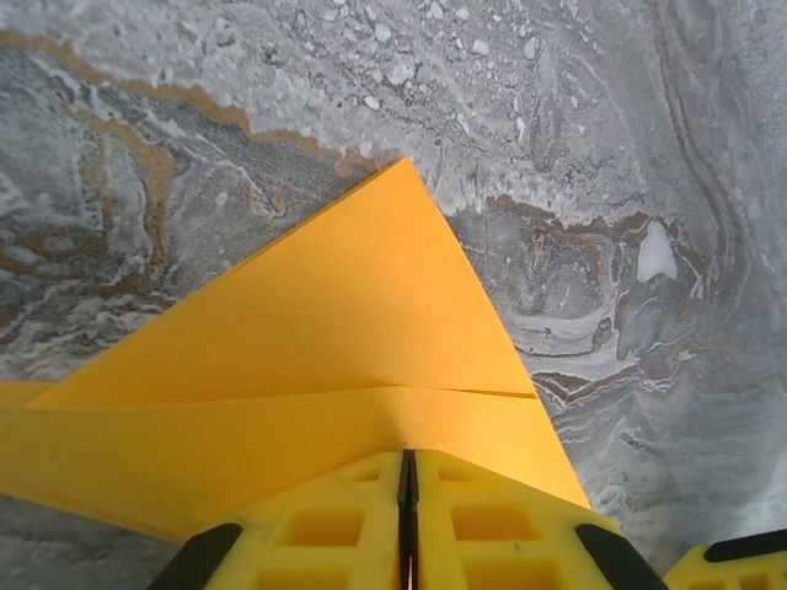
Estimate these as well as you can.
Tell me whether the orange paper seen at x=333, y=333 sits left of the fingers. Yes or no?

Yes

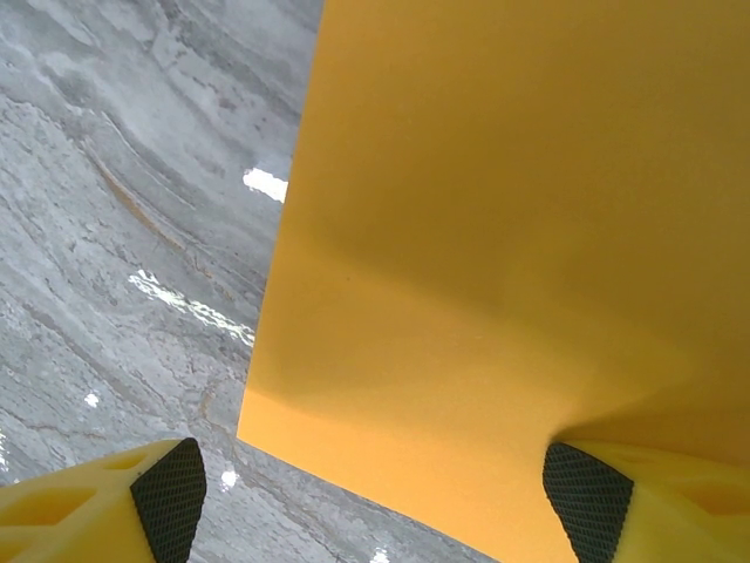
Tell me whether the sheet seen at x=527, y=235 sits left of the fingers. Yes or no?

No

